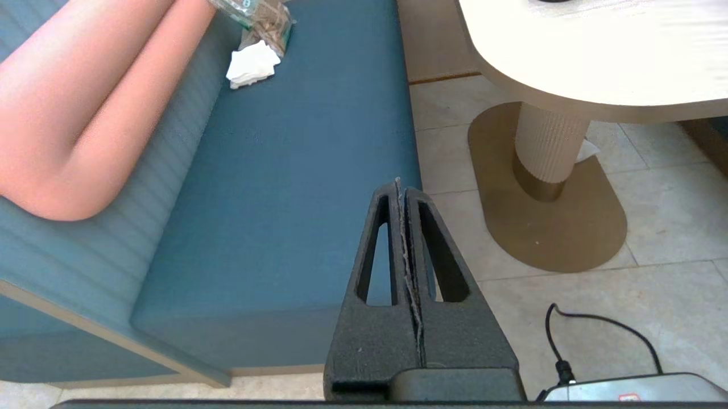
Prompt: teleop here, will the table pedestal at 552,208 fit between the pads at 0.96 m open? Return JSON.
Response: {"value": true}

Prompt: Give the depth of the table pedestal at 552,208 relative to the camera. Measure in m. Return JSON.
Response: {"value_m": 1.081}

